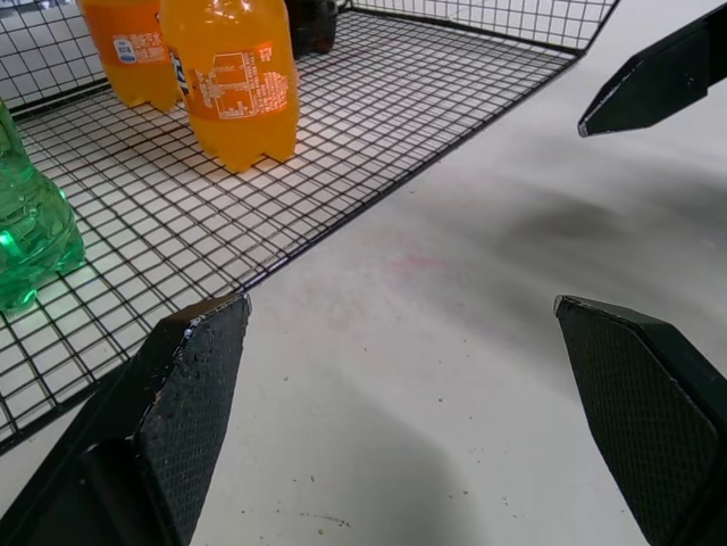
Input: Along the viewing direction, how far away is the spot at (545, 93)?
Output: Somewhere near 30.3 cm.
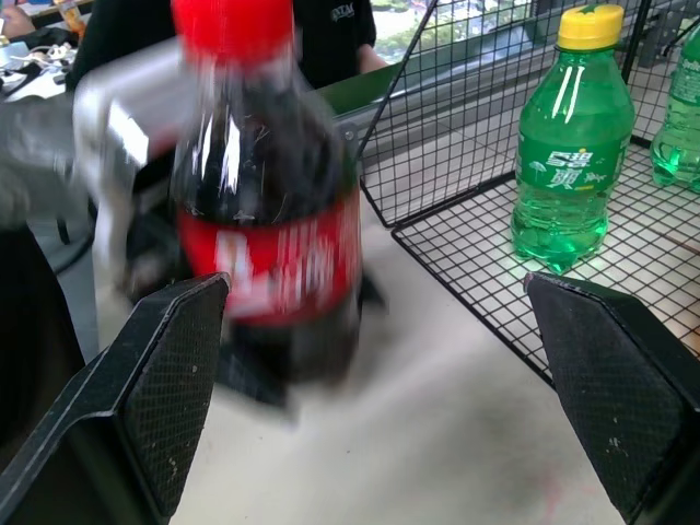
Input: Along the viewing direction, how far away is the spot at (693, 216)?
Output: Somewhere near 30.9 cm.
